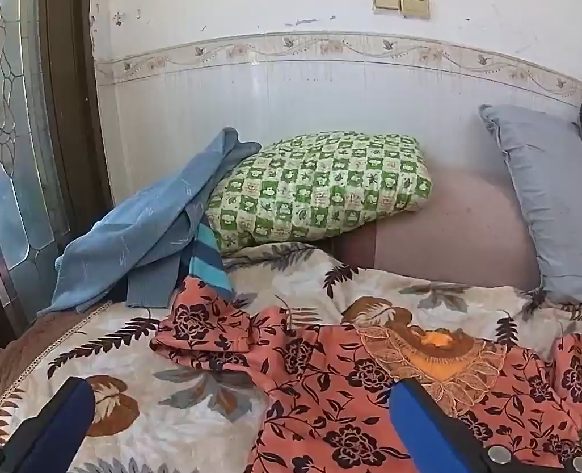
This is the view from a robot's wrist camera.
The front-to-back separation from point x=433, y=346 back to point x=362, y=47 is 39.6 cm.
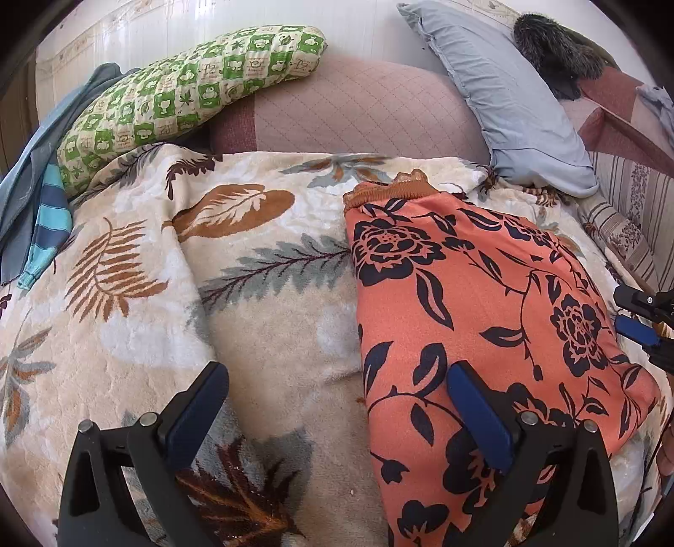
The front-to-back separation from point x=365, y=494 back to point x=521, y=215 is 19.9 cm.
